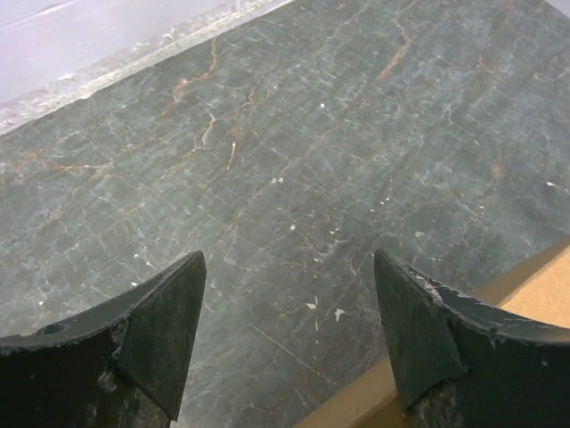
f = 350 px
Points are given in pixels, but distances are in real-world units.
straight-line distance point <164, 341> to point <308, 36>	0.43 meters
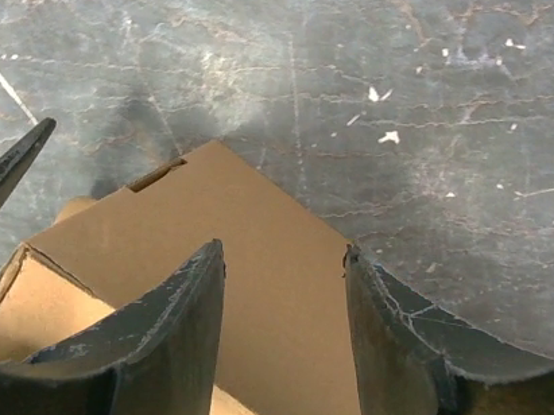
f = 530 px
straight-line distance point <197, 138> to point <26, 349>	0.17 meters
